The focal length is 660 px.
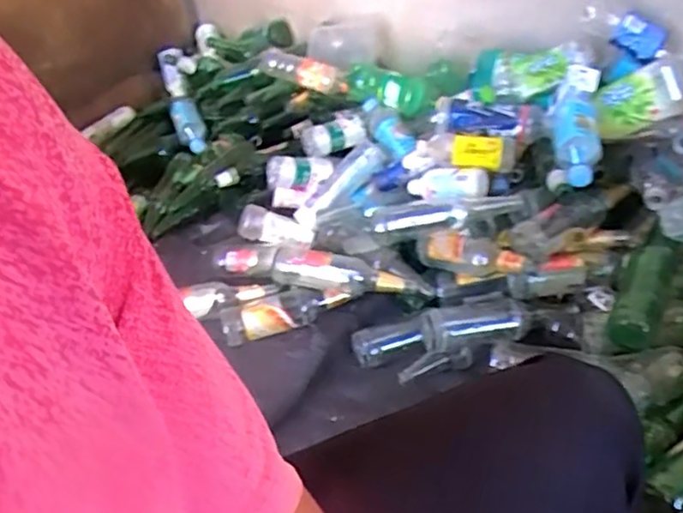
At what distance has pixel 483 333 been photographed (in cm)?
108.5

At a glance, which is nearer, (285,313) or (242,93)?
(285,313)

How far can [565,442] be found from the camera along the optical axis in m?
0.441

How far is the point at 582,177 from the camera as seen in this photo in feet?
3.388

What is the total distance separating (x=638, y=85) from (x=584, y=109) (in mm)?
95

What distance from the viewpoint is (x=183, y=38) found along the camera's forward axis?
1834 mm

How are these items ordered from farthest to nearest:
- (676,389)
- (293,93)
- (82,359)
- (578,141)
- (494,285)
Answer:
1. (293,93)
2. (494,285)
3. (578,141)
4. (676,389)
5. (82,359)

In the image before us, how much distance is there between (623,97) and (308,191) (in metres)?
0.615

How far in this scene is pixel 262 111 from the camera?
1579mm

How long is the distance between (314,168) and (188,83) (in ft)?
1.869

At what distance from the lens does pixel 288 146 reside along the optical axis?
153.6 centimetres

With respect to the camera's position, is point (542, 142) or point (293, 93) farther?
point (293, 93)

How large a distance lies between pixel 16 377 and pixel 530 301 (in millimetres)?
999

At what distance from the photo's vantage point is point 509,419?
1.510ft

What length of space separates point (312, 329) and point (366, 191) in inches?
11.81

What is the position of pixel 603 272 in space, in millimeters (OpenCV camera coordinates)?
(437, 26, 1103)

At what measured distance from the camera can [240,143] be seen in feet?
5.155

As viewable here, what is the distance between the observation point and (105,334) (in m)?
0.241

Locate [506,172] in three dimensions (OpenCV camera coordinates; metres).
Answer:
(0.297, -0.152, 1.189)

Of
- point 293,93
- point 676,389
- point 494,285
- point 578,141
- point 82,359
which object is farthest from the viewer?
point 293,93

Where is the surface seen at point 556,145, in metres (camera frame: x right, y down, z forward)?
(0.353, -0.182, 1.087)

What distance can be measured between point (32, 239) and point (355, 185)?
1.112m
